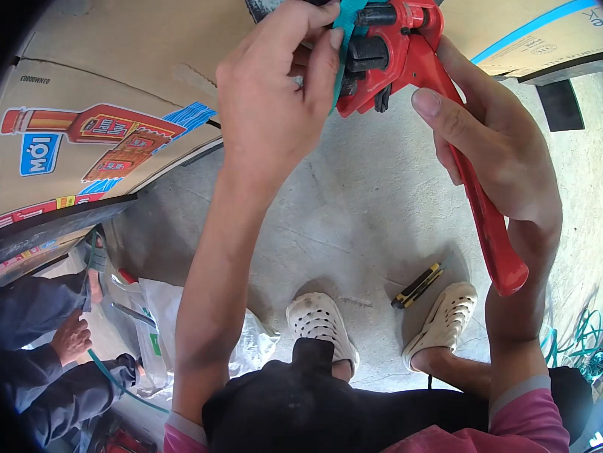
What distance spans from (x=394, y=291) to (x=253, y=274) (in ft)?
1.056

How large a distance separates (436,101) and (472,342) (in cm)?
74.1

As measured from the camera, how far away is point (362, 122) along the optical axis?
1.387 ft

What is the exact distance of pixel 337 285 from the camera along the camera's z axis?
494 mm

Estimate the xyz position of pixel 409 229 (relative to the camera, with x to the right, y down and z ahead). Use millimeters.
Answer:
(228, 5, 455)

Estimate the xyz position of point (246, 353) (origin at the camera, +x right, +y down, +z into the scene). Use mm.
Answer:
(-137, 299, 483)

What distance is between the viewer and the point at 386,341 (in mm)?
514

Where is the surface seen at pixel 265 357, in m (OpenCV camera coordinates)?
(-0.093, 0.315, 0.495)

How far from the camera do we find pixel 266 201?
16.6 centimetres

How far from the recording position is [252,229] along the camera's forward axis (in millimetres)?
176

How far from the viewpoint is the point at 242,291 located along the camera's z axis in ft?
0.727

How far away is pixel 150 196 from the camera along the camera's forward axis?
0.494 m

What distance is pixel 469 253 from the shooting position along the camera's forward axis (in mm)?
453

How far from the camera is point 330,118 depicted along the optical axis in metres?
0.435

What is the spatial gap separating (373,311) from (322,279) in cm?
14.6
